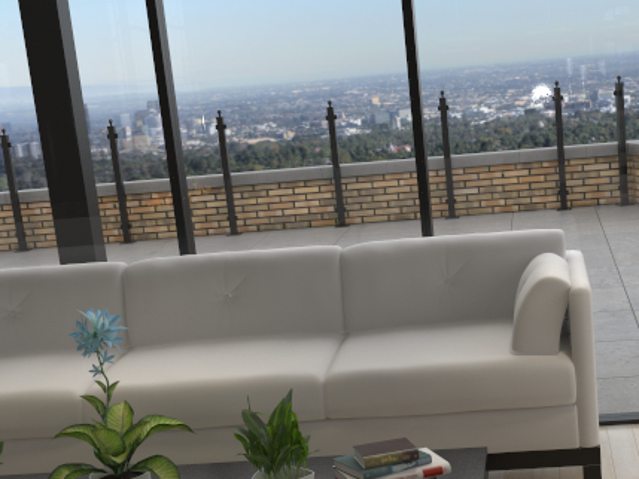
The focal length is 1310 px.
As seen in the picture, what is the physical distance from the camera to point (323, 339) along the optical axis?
4892 millimetres

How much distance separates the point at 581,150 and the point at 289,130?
3.78 ft

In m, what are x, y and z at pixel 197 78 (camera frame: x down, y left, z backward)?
(-0.63, 0.47, -5.34)

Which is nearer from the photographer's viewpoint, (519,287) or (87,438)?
(87,438)

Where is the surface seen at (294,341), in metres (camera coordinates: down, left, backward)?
(0.38, 0.09, -4.91)

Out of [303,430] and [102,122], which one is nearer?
[303,430]

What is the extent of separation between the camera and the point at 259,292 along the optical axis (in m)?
5.04

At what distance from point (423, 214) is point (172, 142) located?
104 cm

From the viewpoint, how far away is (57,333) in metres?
5.18

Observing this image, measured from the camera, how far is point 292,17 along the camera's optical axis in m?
5.25

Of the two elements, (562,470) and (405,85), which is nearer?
(562,470)

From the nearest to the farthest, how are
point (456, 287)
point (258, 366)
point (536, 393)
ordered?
point (536, 393), point (258, 366), point (456, 287)

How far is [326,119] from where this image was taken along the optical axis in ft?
17.3

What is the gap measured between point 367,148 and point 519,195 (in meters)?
0.63

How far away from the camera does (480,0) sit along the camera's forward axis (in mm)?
5122

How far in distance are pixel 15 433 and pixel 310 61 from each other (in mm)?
1821

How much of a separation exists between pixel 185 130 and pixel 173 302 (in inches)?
28.8

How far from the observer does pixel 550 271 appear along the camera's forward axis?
4.40 meters

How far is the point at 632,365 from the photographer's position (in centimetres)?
523

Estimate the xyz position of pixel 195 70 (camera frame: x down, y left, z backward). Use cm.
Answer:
(-65, 48, -534)

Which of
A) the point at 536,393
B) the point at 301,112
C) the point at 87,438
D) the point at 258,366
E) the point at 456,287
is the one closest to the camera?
the point at 87,438

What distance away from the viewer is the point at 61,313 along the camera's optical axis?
517 centimetres

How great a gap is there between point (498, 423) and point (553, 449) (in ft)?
0.69
